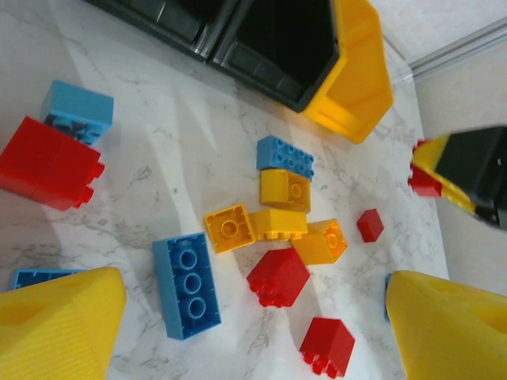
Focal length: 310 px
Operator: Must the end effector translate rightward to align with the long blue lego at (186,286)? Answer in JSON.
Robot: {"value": false}
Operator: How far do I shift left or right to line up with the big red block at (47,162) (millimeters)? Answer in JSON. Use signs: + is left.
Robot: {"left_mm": 104}
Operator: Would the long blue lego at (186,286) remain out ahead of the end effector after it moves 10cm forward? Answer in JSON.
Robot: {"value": false}
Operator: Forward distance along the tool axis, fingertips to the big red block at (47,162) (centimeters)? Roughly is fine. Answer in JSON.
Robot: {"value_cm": 7}
